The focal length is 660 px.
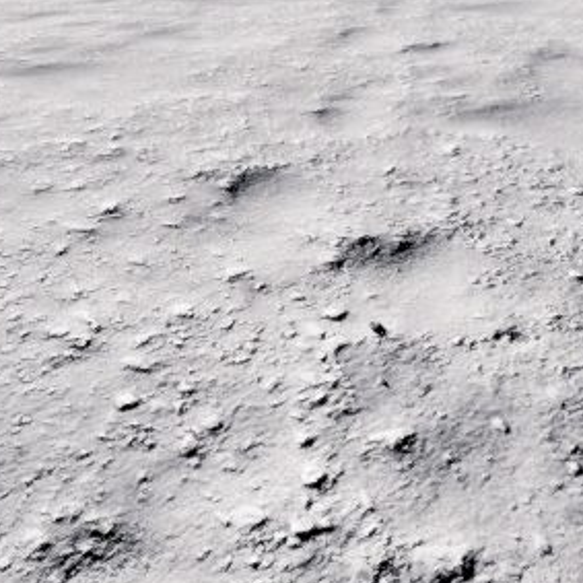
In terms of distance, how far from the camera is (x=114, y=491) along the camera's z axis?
219 centimetres

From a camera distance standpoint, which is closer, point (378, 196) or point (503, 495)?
point (503, 495)

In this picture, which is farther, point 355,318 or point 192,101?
point 192,101

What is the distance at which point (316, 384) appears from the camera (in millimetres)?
2588

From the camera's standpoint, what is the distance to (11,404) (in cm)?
244

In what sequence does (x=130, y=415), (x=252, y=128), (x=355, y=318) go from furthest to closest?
(x=252, y=128)
(x=355, y=318)
(x=130, y=415)

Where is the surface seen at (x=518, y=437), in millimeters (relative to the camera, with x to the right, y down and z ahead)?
(754, 459, 2396)

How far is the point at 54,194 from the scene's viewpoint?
374cm

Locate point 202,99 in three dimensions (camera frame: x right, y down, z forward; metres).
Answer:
(-0.74, -1.60, 5.25)

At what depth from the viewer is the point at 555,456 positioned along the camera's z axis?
234cm

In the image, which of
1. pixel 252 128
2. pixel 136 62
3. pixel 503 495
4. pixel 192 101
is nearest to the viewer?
pixel 503 495

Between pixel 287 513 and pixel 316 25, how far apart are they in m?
6.61

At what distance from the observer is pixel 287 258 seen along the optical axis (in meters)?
3.30

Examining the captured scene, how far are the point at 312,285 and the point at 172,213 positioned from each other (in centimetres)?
100

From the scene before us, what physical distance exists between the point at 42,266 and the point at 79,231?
13.7 inches

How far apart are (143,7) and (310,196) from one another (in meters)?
6.11

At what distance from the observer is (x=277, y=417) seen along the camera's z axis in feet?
8.04

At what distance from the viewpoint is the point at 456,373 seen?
2647 mm

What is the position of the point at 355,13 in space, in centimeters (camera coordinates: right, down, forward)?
(84, -365, 813)

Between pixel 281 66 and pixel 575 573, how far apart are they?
5.05 meters

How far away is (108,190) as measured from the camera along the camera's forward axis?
12.5 ft

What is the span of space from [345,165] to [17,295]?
7.20 ft

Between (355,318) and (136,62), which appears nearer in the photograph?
(355,318)
